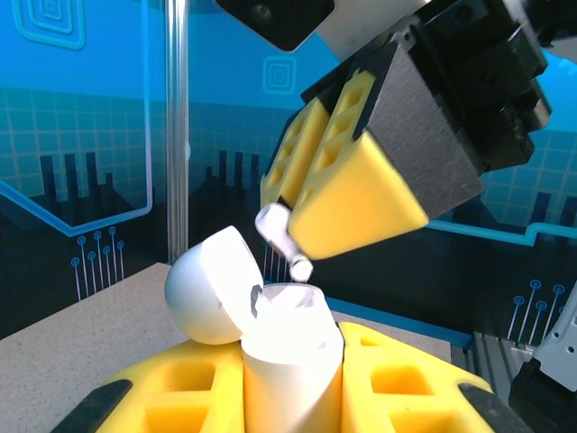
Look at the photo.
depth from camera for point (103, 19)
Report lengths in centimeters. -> ~64.5 centimetres.
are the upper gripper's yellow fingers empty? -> No, they're holding a small white piece with a stem.
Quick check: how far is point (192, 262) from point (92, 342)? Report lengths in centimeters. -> ~63.8 centimetres.
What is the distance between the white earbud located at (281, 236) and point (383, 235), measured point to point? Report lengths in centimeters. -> ~3.2 centimetres.
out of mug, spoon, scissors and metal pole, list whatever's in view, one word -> Pole
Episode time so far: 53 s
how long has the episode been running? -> 53 s so far
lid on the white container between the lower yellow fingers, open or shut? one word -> Open
